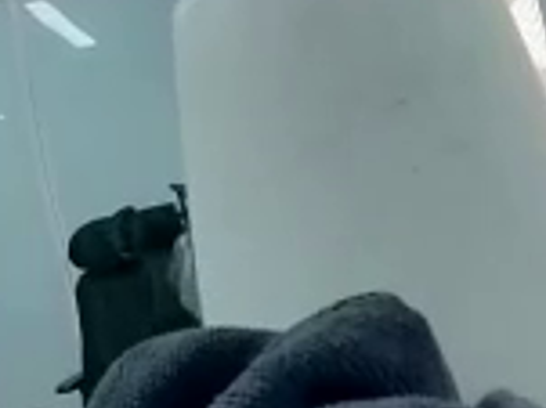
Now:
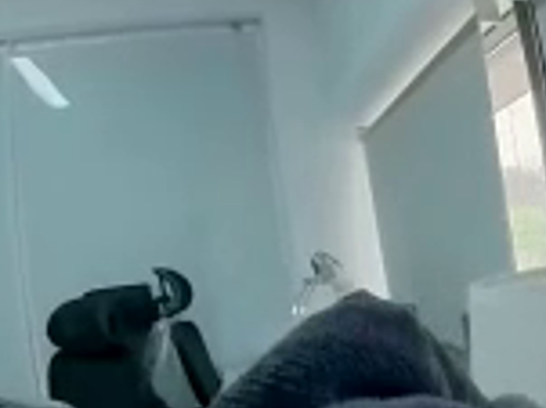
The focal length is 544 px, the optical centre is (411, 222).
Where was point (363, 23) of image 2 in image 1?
out of view
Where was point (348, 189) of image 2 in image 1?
hidden
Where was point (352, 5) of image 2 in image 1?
out of view
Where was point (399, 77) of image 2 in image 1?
out of view
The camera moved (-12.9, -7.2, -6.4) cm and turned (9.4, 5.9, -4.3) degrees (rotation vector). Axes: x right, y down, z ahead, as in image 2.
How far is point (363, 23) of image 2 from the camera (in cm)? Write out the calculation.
Same point in image 1: out of view, so can't triangulate
Depth ~ 176.9 cm
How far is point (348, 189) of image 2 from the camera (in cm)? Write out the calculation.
Same point in image 1: hidden, so can't triangulate
Depth ~ 260.7 cm
